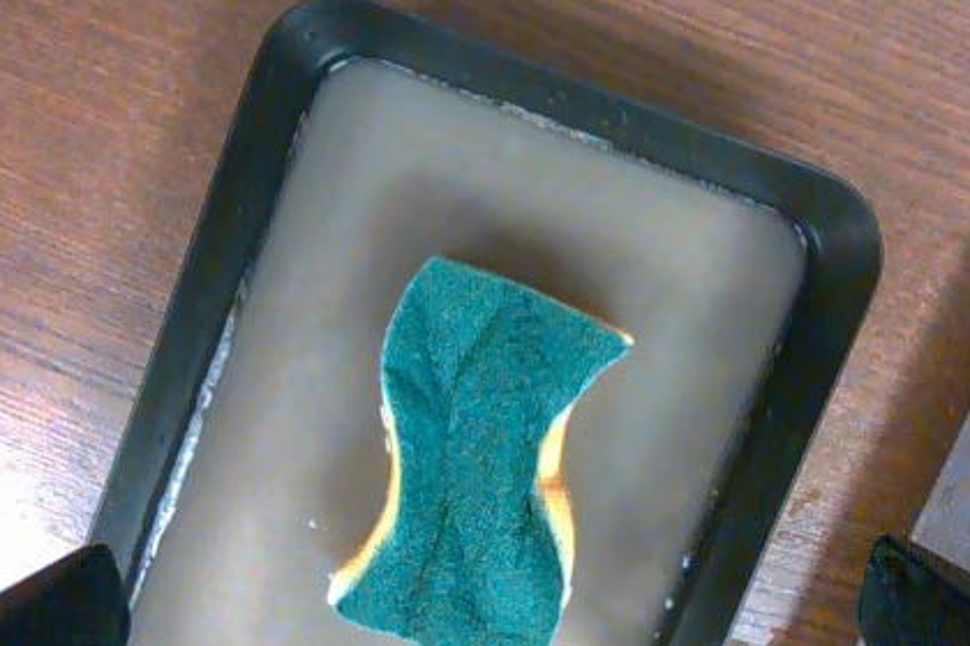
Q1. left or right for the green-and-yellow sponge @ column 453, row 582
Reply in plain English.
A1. To center on the green-and-yellow sponge @ column 453, row 582, the arm must translate left.

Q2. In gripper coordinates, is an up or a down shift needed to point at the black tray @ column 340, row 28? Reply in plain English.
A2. For pointing at the black tray @ column 340, row 28, the required vertical shift in gripper coordinates is up.

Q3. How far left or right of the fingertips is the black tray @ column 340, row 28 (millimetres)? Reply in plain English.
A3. Measured sideways from the fingers, the position of the black tray @ column 340, row 28 is 47mm left.

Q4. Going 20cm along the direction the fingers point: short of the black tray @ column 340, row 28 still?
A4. No

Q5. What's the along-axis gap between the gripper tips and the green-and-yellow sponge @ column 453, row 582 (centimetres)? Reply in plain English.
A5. Looking down the gripper's axis, the fingertips are behind the green-and-yellow sponge @ column 453, row 582 by 9.8cm.

